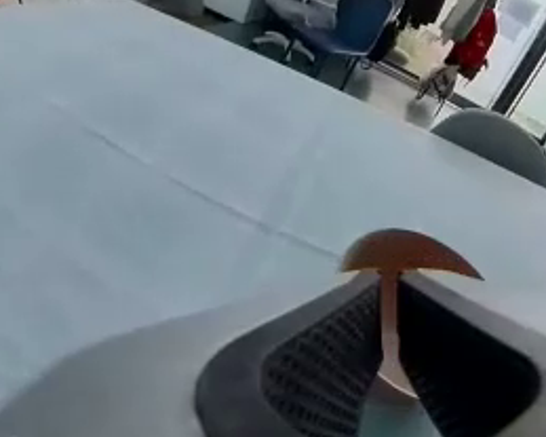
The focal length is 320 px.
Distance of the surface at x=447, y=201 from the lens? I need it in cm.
Close to 34.4 centimetres.
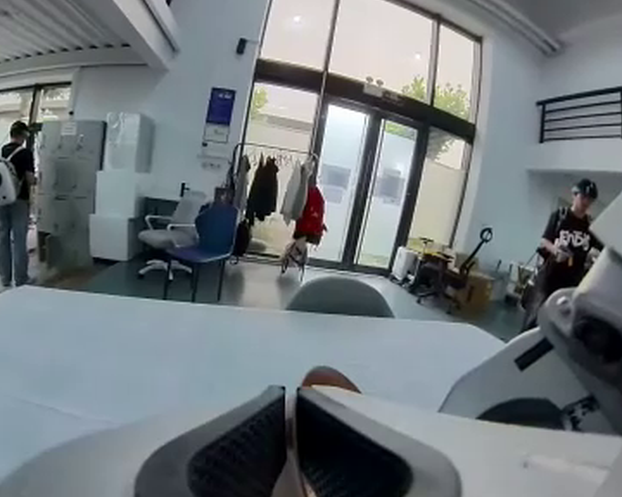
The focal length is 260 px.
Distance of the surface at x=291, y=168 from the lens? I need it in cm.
Close to 333.9 centimetres.
